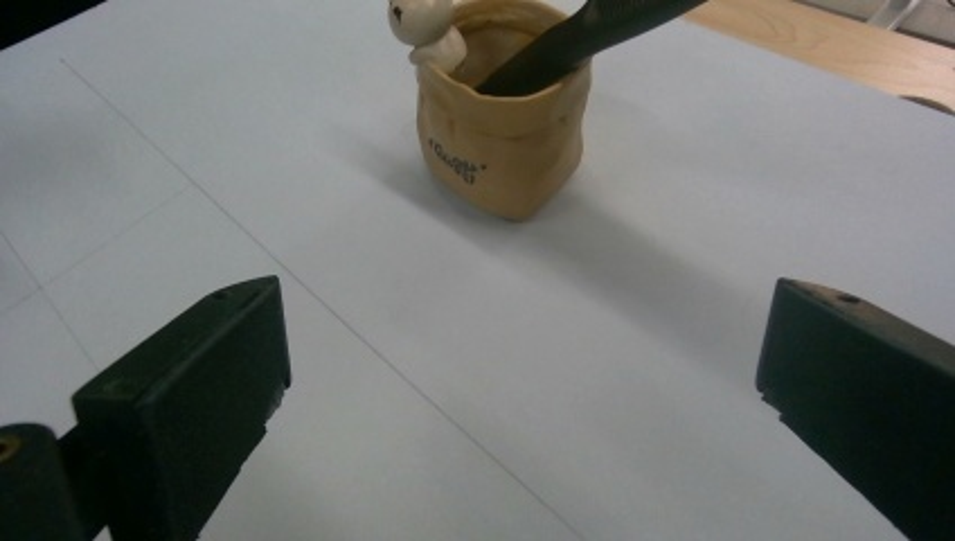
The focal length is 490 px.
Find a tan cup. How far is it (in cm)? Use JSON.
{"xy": [503, 143], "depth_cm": 20.5}
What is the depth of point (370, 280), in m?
0.241
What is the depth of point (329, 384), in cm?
21.4
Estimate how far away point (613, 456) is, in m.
0.189
